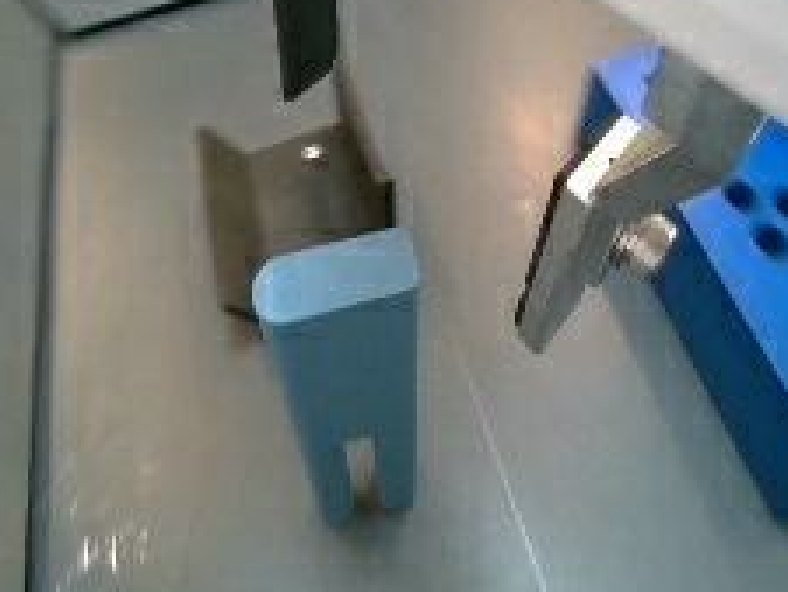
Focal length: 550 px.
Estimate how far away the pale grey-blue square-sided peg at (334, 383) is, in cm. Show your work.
Physical size ~ 4.7 cm
Edge pixels: (287, 395), (416, 363)
Size in the image = sqrt((416 - 287)**2 + (395 - 363)**2) = 133 px
Distance = focal length * physical size / size in the image = 550 * 4.7 / 133 = 19.4 cm
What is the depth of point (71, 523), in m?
0.30
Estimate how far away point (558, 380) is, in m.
0.32
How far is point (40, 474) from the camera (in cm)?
31.1
